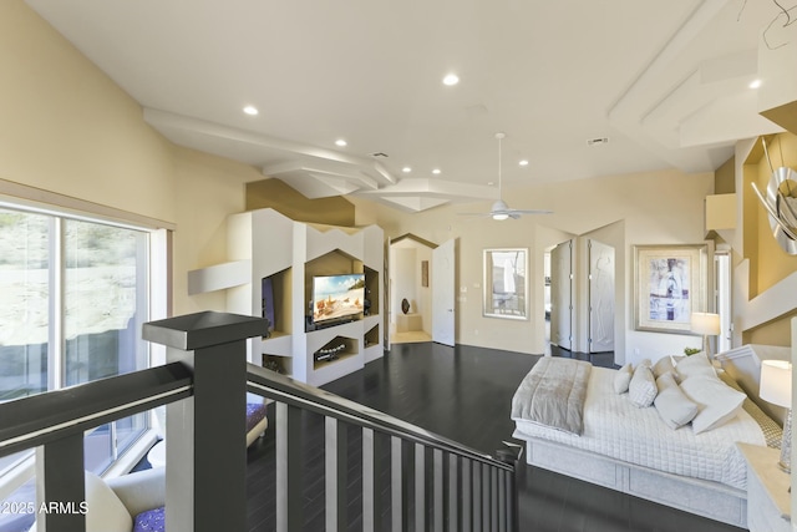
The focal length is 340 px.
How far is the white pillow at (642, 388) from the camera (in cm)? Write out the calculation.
Edge pixels: (642, 363), (642, 407)
Actual size ≈ 38.8 cm
Apparent size = 407 - 363 = 44 px
Depth = focal length * actual size / apparent size = 340 * 38.8 / 44 = 299.8 cm
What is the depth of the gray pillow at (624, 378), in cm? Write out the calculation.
Edge pixels: (627, 364), (618, 394)
Actual size ≈ 30.5 cm
Apparent size = sqrt((627 - 618)^2 + (394 - 364)^2) = 31 px
Depth = focal length * actual size / apparent size = 340 * 30.5 / 31 = 334.5 cm
